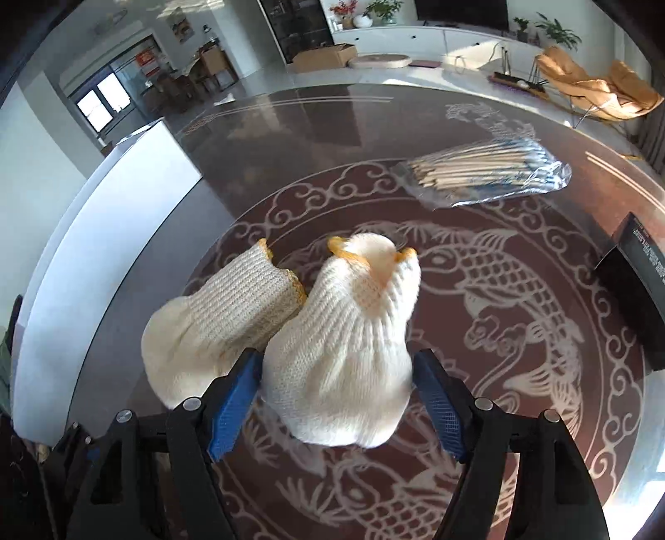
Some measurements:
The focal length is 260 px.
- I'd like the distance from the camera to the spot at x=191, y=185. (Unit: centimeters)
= 25.6
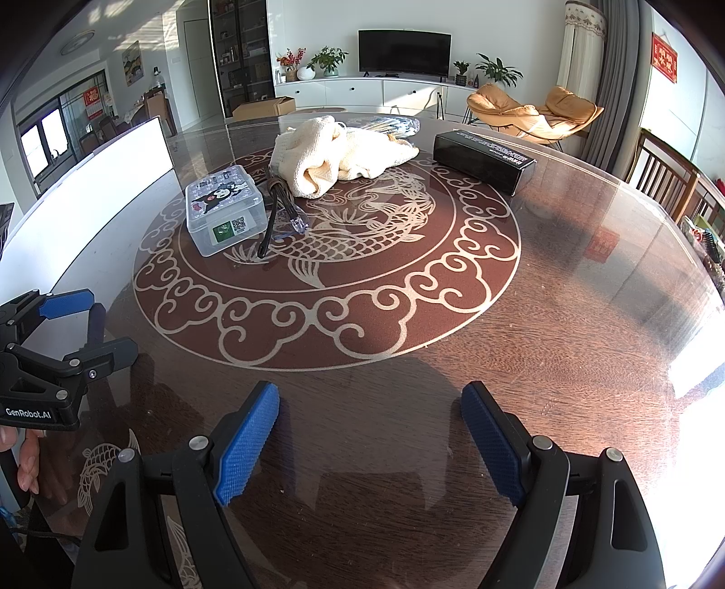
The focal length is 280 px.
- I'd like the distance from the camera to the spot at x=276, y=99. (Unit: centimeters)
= 209.6
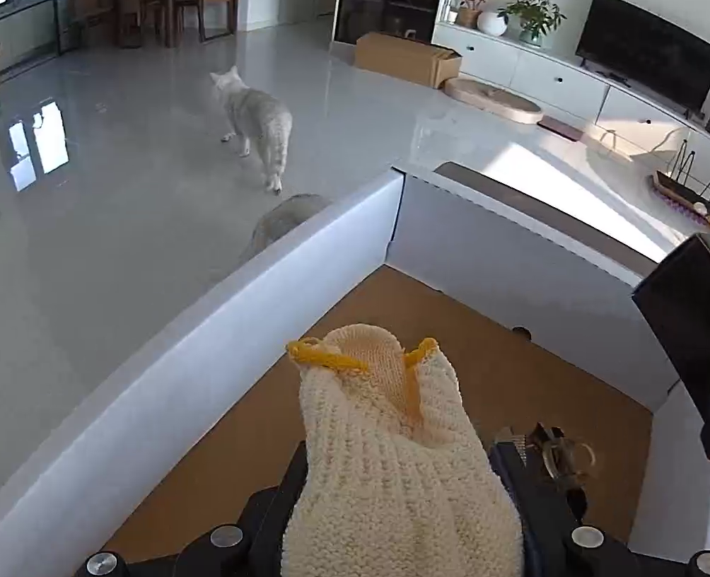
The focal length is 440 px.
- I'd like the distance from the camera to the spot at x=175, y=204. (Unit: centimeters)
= 154.2
